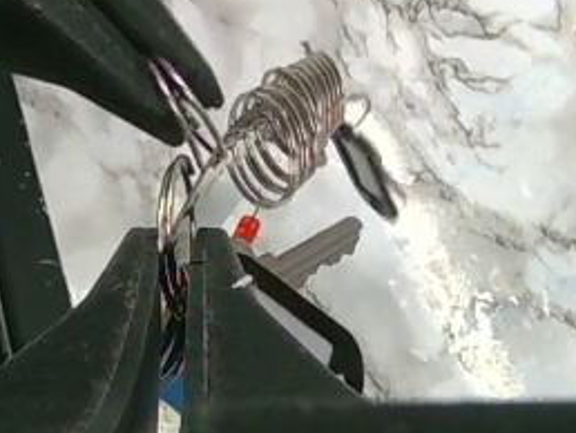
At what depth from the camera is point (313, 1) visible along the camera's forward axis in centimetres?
42.9

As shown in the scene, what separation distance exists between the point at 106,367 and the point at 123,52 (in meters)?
0.074

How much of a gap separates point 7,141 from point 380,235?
7.56 inches

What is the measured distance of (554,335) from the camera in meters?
0.358

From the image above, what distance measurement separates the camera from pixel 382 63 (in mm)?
411

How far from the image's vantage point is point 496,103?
1.296 ft

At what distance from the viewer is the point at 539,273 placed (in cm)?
36.7

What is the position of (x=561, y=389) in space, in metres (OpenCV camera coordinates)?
(0.104, 0.065, 0.351)

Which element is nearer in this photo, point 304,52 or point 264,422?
point 264,422

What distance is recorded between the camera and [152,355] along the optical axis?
0.323ft

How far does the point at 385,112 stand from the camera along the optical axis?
40.2cm

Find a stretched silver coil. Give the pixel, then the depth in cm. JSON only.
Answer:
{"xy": [282, 132], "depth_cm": 16.7}

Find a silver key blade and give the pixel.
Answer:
(315, 246)

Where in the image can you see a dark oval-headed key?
[367,179]

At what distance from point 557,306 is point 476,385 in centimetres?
4.5

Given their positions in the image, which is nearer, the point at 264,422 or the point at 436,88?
the point at 264,422

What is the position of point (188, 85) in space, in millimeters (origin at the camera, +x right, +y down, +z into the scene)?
(-18, -23, 154)

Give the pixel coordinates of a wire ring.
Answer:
[177,193]

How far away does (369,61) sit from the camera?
1.352 feet

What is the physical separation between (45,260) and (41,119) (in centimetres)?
7.4
